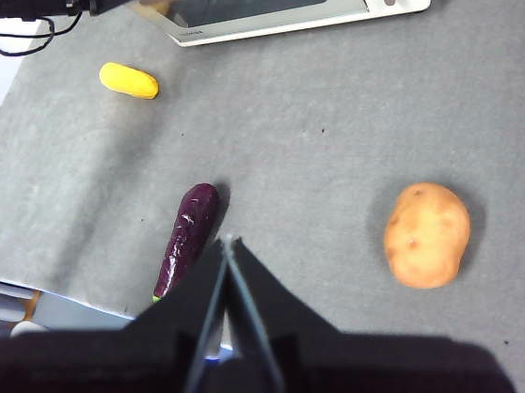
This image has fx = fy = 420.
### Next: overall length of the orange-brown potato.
about 9.1 centimeters

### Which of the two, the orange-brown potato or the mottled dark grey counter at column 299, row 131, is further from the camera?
the mottled dark grey counter

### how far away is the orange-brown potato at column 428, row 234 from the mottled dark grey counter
about 21.1 centimeters

